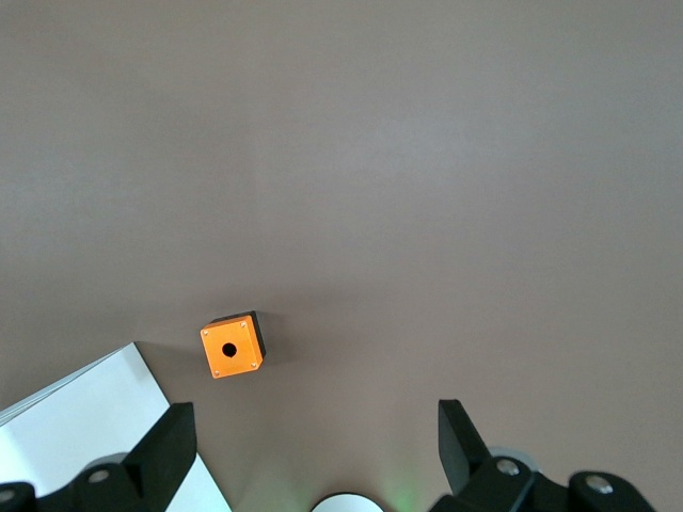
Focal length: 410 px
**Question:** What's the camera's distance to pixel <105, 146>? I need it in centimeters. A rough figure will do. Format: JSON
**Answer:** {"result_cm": 64}

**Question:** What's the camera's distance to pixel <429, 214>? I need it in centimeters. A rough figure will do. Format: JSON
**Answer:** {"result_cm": 65}

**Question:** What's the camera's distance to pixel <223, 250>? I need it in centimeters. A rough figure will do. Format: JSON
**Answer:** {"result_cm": 66}

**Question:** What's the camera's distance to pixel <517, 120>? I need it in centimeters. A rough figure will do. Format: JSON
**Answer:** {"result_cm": 63}

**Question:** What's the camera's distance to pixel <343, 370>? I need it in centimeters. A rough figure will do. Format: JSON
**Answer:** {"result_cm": 68}

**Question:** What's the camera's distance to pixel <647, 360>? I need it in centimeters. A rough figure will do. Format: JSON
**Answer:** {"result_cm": 67}

